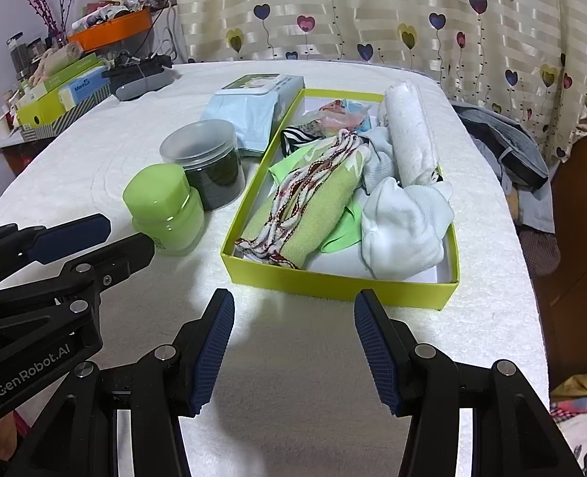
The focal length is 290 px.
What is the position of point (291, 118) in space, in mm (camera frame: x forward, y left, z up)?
(314, 2, 139)

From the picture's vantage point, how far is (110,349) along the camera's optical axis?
6.59 inches

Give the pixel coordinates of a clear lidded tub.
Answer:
(205, 158)

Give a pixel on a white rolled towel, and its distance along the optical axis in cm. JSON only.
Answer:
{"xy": [411, 134], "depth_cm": 18.2}

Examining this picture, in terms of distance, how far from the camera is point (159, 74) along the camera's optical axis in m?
0.501

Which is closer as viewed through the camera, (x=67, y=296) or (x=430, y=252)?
(x=67, y=296)

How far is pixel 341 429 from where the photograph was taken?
0.135m

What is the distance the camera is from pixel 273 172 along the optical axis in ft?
0.812

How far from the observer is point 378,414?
138mm

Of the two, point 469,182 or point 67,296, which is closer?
point 67,296

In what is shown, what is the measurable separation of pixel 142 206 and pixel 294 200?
4.19 inches

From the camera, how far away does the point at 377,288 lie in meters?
0.167

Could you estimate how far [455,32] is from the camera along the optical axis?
53.2 cm

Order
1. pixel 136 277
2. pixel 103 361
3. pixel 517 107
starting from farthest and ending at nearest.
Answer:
1. pixel 517 107
2. pixel 136 277
3. pixel 103 361

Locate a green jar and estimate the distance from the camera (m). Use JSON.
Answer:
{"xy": [165, 209], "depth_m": 0.187}

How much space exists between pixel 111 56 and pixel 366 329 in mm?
1033

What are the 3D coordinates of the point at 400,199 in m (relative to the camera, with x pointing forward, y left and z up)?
(0.157, -0.061, 0.022)

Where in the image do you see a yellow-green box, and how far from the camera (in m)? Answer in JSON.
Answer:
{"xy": [331, 284], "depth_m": 0.172}

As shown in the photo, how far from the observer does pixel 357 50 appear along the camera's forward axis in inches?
24.79

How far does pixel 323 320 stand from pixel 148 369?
0.421ft

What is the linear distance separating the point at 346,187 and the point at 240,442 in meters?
0.174
